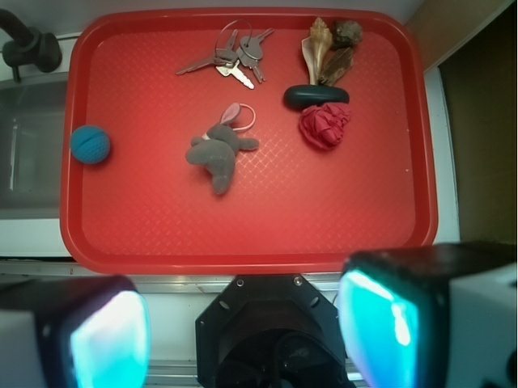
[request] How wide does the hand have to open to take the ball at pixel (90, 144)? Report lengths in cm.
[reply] approx. 4.1 centimetres
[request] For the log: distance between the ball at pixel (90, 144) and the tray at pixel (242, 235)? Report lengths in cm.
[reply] approx. 19.5 centimetres
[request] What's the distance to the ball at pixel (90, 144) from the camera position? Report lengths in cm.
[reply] approx. 28.4 centimetres
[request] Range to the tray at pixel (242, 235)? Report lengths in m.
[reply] approx. 0.303 metres
